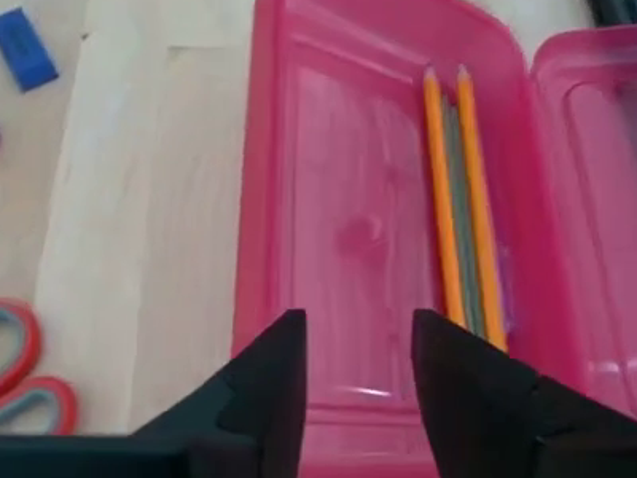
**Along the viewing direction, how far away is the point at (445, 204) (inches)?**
It's roughly 9.6 in from the lens.

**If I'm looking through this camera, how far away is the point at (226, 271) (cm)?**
Close to 23.5 cm.

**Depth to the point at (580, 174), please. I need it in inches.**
Close to 9.9 in.

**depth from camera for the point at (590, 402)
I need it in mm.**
I'd estimate 67 mm.

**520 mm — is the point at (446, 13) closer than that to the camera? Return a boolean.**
True

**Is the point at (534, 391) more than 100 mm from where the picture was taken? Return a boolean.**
False

